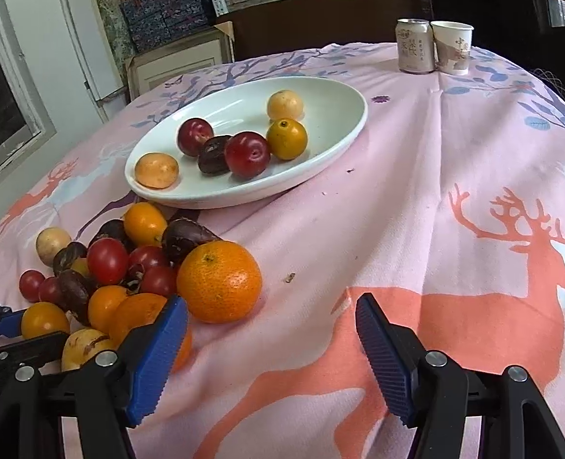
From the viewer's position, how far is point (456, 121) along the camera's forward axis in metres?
0.271

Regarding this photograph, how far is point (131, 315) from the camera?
0.434 ft

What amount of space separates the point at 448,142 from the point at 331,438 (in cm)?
25.5

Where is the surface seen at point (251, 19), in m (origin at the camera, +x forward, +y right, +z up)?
(1.096, -0.131, 0.916)

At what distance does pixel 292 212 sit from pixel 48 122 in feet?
4.817

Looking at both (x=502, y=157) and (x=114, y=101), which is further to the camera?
(x=114, y=101)

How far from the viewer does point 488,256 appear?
15.2 cm

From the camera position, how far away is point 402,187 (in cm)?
21.2

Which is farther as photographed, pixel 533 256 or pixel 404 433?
pixel 533 256

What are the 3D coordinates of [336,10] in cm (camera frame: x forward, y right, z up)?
(97.9, 22.6, 88.1)

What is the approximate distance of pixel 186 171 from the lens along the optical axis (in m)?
0.296

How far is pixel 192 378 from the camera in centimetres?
13.6

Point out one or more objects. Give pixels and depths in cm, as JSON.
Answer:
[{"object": "mandarin", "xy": [220, 282], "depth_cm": 14.8}]

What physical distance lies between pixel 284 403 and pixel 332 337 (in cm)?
3.7

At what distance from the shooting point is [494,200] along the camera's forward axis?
18.2 cm

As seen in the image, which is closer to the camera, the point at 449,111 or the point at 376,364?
the point at 376,364

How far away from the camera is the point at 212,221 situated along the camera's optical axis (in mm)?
239

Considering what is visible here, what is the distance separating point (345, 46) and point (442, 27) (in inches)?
12.19
